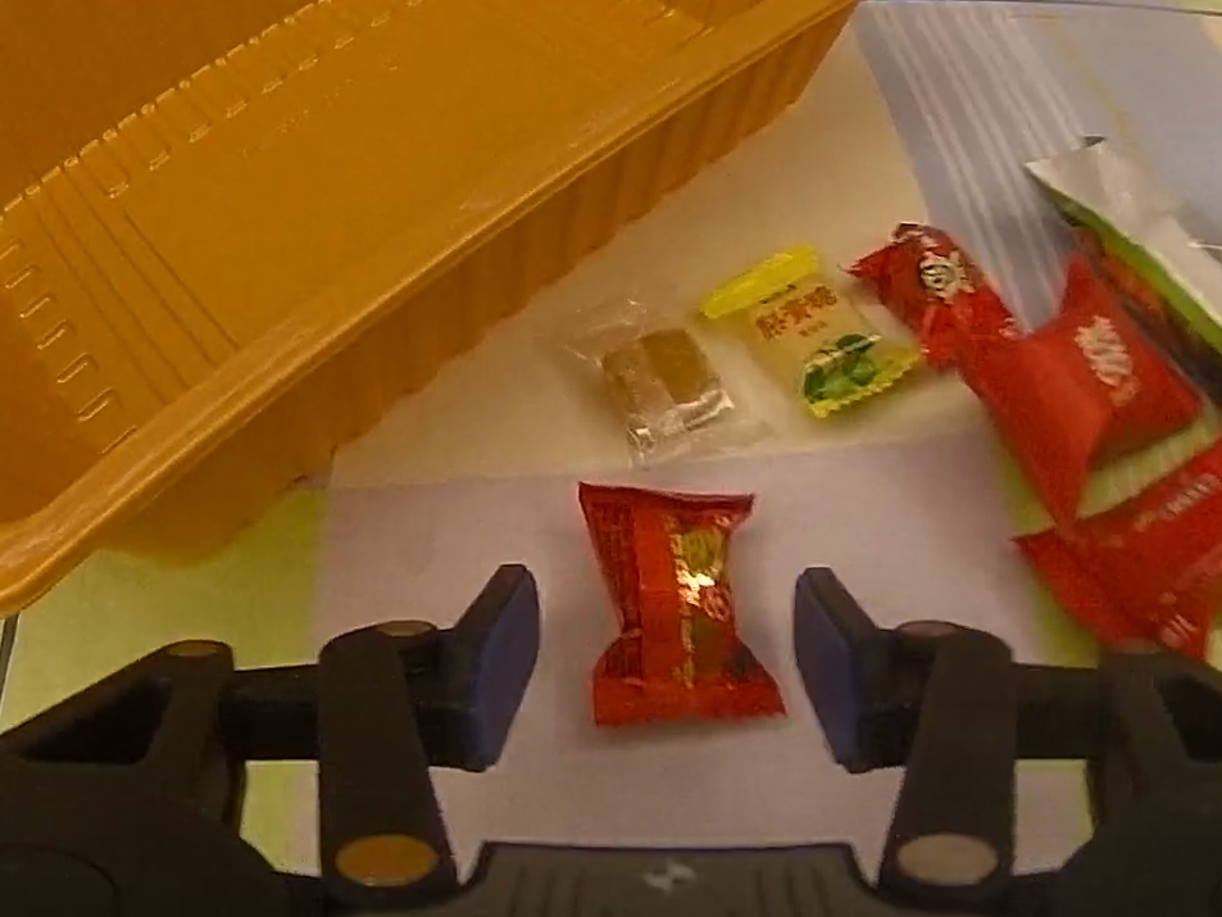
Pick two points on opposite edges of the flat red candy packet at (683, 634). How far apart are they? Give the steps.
Physical span ≈ 4.2 cm
Edges: (674, 493), (689, 723)
Apparent span = sqrt((689 - 674)^2 + (723 - 493)^2) = 230 px
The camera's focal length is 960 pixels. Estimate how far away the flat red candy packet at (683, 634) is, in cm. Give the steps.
Distance = focal length * physical span / apparent span = 960 * 4.2 / 230 = 17.5 cm
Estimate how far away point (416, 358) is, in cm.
19.4
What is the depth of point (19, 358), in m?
0.207
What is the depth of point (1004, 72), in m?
0.285
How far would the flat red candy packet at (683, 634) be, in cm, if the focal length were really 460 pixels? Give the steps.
Distance = focal length * physical span / apparent span = 460 * 4.2 / 230 = 8.4 cm
